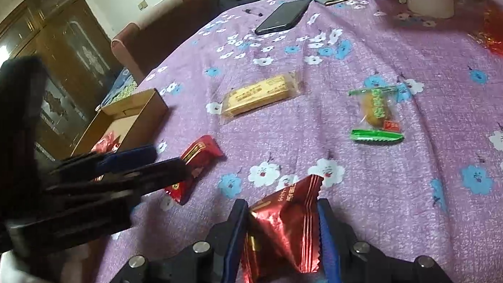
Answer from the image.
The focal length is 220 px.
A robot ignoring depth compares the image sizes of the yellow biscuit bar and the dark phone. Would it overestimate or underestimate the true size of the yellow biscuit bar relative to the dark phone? overestimate
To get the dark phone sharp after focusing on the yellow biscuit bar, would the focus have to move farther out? yes
